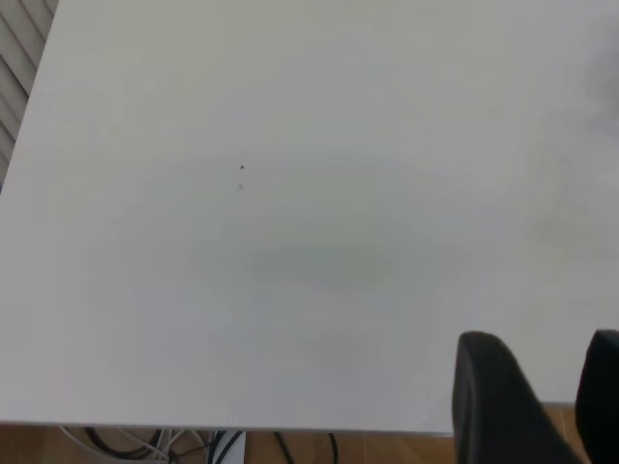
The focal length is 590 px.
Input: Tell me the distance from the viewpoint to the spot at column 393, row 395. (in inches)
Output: Roughly 18.3 in from the viewpoint.
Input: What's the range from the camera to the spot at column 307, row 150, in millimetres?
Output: Its depth is about 562 mm.
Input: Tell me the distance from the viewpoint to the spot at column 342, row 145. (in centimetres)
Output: I'd say 56.4 cm.
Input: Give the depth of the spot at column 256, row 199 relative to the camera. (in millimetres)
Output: 541 mm from the camera.
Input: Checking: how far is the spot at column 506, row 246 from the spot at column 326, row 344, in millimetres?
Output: It's about 179 mm.
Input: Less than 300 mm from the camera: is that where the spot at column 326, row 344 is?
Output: No
